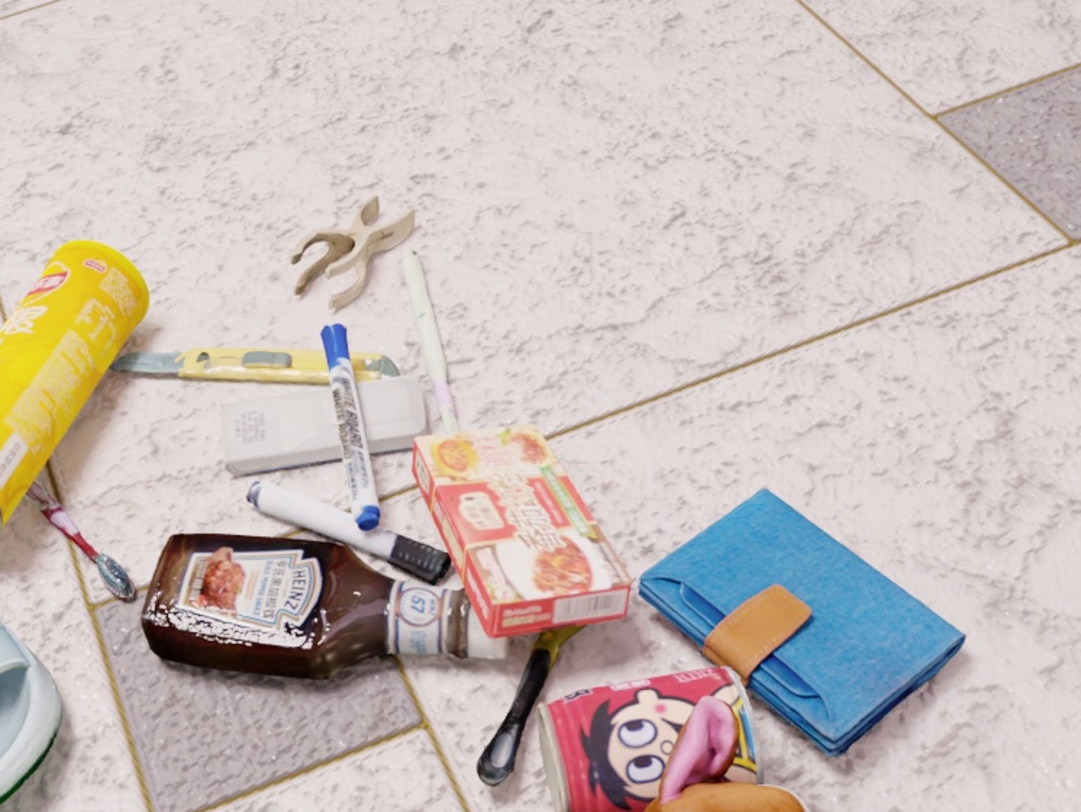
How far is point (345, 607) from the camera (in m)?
0.695
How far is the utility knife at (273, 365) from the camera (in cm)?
85.8
